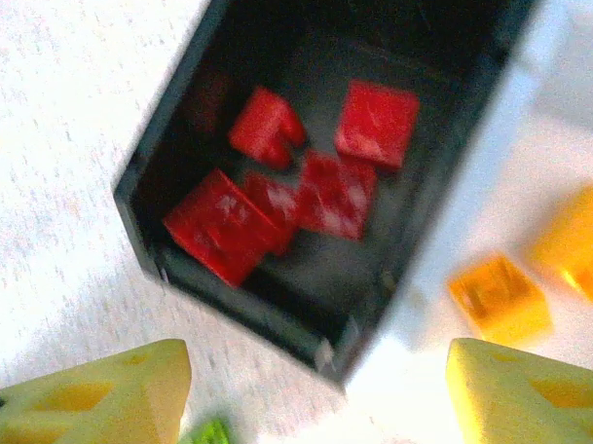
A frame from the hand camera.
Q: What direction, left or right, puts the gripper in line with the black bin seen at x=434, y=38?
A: In the photo, the black bin seen at x=434, y=38 is found to the right of the gripper.
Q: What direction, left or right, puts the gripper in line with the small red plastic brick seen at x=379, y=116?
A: In the photo, the small red plastic brick seen at x=379, y=116 is found to the right of the gripper.
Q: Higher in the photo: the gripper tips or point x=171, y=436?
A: In the photo, the gripper tips appear higher than point x=171, y=436.
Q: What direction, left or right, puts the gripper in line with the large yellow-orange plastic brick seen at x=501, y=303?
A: In the photo, the large yellow-orange plastic brick seen at x=501, y=303 is found to the right of the gripper.
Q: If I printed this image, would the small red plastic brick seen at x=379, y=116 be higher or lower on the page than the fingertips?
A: The small red plastic brick seen at x=379, y=116 is higher in the image.
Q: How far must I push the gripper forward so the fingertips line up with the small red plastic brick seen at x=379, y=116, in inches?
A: The forward distance from the fingertips along the gripper's axis to the small red plastic brick seen at x=379, y=116 is 4.3 in.
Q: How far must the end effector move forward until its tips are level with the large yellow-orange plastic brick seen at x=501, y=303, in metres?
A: Depth-wise, along the approach, the large yellow-orange plastic brick seen at x=501, y=303 lies in front of the fingers by 0.066 m.
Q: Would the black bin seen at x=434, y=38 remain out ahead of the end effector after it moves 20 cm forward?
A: no
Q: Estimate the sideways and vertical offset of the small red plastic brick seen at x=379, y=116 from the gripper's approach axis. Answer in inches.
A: The in-plane displacement from the gripper axis to the small red plastic brick seen at x=379, y=116 amounts to 1.1 in right and 1.4 in up.
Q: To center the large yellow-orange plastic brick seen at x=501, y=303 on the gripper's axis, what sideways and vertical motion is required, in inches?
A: The alignment correction needed for the large yellow-orange plastic brick seen at x=501, y=303 in the gripper frame is 3.3 in right and 1.4 in down.
